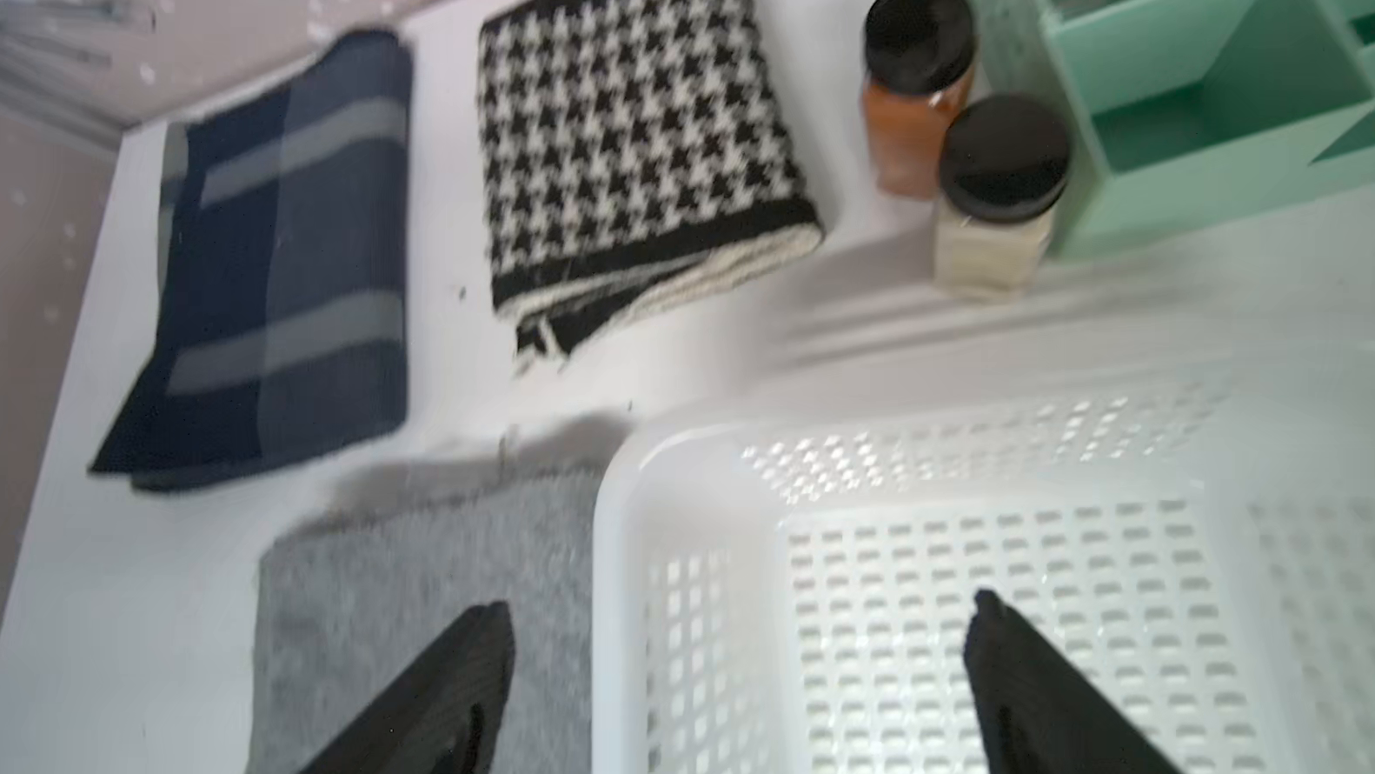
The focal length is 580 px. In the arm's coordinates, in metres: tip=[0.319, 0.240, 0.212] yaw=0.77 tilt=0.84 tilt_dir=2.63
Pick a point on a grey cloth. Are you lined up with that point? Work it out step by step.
Grey cloth: pixel (368, 585)
Going straight down, the gripper lands at: (861, 557)
Error right in the picture ≈ -0.245 m
Error up in the picture ≈ -0.017 m
Picture right, in the arm's axes = (cos(yaw), sin(yaw)) = (cos(0.77), sin(0.77)) = (0.718, 0.696)
Picture up, in the arm's axes = (-sin(yaw), cos(yaw)) = (-0.696, 0.718)
Move = error right × picture right + error up × picture up = -0.245 × (0.718, 0.696) + (-0.017) × (-0.696, 0.718) = (-0.164, -0.183) m
Target = tip + move = (0.319, 0.240) + (-0.164, -0.183) = (0.155, 0.057) m
Length of the move = √((-0.164)² + (-0.183)²) = 0.246 m
Lined up (within 0.02 m)? 0.246 ≥ 0.02, so no
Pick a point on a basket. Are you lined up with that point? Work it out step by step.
Basket: pixel (1261, 517)
Going straight down, the gripper lands at: (861, 557)
Error right in the picture ≈ 0.155 m
Error up in the picture ≈ 0.018 m
Picture right, in the arm's axes = (cos(yaw), sin(yaw)) = (cos(0.77), sin(0.77)) = (0.718, 0.696)
Picture up, in the arm's axes = (-sin(yaw), cos(yaw)) = (-0.696, 0.718)
Move = error right × picture right + error up × picture up = 0.155 × (0.718, 0.696) + 0.018 × (-0.696, 0.718) = (0.099, 0.121) m
Target = tip + move = (0.319, 0.240) + (0.099, 0.121) = (0.418, 0.361) m
Length of the move = √(0.099² + 0.121²) = 0.156 m
Lined up (within 0.02 m)? 0.156 ≥ 0.02, so no
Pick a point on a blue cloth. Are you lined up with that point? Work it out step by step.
Blue cloth: pixel (275, 368)
Going straight down, the gripper lands at: (861, 557)
Error right in the picture ≈ -0.382 m
Error up in the picture ≈ 0.102 m
Picture right, in the arm's axes = (cos(yaw), sin(yaw)) = (cos(0.77), sin(0.77)) = (0.718, 0.696)
Picture up, in the arm's axes = (-sin(yaw), cos(yaw)) = (-0.696, 0.718)
Move = error right × picture right + error up × picture up = -0.382 × (0.718, 0.696) + 0.102 × (-0.696, 0.718) = (-0.345, -0.193) m
Target = tip + move = (0.319, 0.240) + (-0.345, -0.193) = (-0.026, 0.047) m
Length of the move = √((-0.345)² + (-0.193)²) = 0.395 m
Lined up (within 0.02 m)? 0.395 ≥ 0.02, so no
